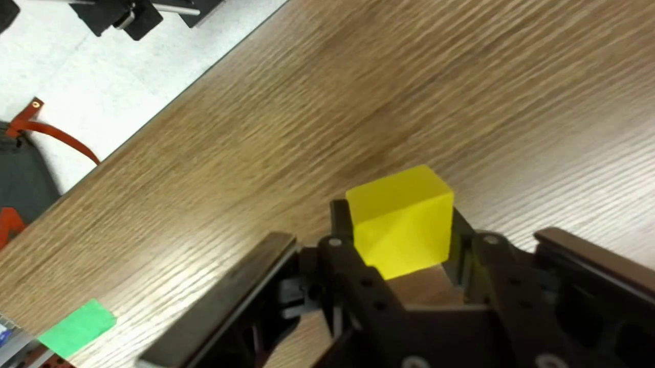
I want to know how far the point at column 47, row 276 is from the camera. No need to be exact. Say it as you would aloud.

nine inches

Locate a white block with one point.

not in this picture

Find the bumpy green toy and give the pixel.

bumpy green toy not found

